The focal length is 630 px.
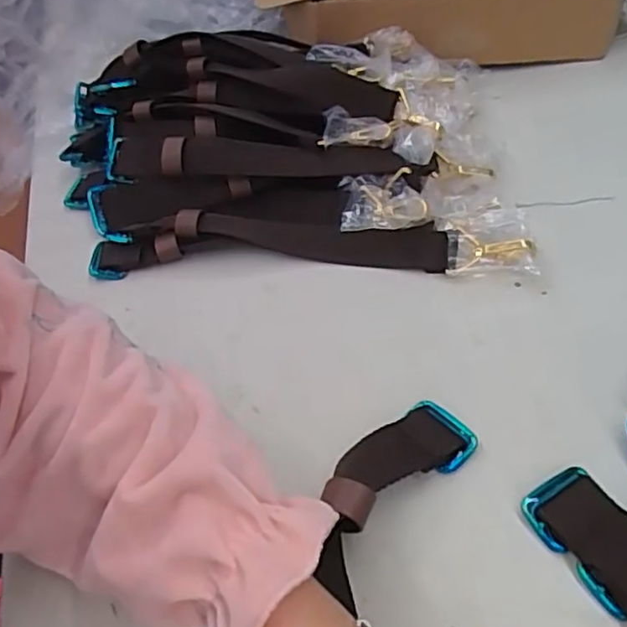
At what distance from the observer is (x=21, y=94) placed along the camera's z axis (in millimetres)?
670

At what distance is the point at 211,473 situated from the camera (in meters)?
0.26

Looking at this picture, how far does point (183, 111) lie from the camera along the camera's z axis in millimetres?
553

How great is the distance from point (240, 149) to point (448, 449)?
0.31m

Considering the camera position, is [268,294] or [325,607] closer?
[325,607]

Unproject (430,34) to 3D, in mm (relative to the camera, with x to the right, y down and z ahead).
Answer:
(131, -312, 673)

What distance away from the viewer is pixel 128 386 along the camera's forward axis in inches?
11.03

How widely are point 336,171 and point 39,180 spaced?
317 mm

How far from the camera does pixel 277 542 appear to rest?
10.01 inches

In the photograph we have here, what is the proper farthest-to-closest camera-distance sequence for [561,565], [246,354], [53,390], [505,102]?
1. [505,102]
2. [246,354]
3. [561,565]
4. [53,390]

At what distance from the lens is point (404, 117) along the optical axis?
20.65 inches

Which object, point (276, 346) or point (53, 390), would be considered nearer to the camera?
point (53, 390)

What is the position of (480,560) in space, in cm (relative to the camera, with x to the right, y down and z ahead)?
(8.3, 12.2, 32.8)

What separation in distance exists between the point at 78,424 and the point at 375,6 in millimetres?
563

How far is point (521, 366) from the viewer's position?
41.0 cm

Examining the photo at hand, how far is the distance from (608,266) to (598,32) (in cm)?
34.6

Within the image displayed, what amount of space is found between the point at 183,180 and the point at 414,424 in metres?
0.28

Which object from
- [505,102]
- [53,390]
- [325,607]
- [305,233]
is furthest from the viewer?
[505,102]

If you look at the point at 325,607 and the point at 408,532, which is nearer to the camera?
the point at 325,607

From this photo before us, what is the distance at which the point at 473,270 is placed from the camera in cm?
46.2

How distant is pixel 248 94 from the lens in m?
0.55

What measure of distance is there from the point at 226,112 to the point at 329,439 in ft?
1.04

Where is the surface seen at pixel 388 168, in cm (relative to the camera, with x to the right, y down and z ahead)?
(6.3, -12.3, 51.6)
